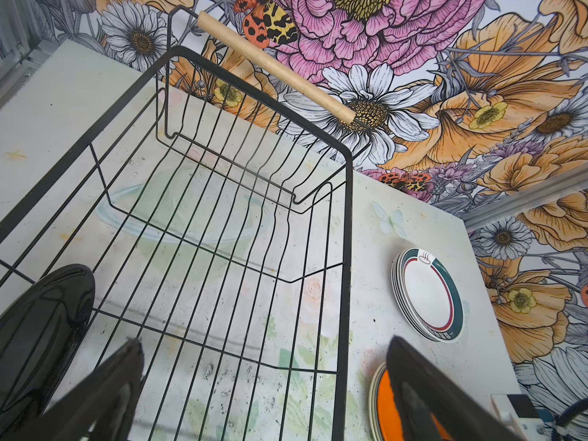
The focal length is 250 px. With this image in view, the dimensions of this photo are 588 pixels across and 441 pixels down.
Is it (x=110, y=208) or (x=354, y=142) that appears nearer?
(x=110, y=208)

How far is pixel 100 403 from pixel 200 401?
0.982 feet

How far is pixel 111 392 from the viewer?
0.069 m

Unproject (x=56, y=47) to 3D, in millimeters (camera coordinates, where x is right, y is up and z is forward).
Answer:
(-433, 295, 394)

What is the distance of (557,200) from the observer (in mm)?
734

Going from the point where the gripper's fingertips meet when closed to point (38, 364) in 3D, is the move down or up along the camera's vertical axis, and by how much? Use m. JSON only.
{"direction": "down", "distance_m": 0.077}

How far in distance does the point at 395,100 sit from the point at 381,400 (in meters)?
0.510

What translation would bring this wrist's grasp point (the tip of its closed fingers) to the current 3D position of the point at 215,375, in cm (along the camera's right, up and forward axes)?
(-9.4, -14.3, 22.9)

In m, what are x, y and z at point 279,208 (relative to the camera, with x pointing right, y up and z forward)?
(-0.032, 0.023, 0.493)

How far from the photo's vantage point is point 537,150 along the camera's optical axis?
0.645 metres

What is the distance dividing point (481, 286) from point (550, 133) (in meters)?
0.379

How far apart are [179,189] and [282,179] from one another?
0.215 m

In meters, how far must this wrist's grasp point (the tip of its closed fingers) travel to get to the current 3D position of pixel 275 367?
0.294

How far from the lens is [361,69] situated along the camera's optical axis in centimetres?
46.5

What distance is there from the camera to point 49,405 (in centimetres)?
23.6

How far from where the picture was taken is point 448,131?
1.938 ft

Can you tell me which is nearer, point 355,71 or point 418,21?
point 418,21

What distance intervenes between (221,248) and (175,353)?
15.0cm

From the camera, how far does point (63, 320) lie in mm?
222

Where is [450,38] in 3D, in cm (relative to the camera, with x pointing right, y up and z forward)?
(25.4, 28.1, 43.0)

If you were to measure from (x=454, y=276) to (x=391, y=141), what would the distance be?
375 millimetres

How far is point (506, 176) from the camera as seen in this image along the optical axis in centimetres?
72.5

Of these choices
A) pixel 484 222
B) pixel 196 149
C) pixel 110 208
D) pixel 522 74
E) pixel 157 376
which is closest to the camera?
pixel 157 376

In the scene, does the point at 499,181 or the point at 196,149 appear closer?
the point at 196,149

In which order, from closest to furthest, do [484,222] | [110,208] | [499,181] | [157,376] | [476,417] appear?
[476,417] → [157,376] → [110,208] → [499,181] → [484,222]

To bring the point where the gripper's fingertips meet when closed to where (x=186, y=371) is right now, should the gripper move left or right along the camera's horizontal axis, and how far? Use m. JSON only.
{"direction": "left", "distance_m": 0.127}

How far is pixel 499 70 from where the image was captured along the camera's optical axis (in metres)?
0.480
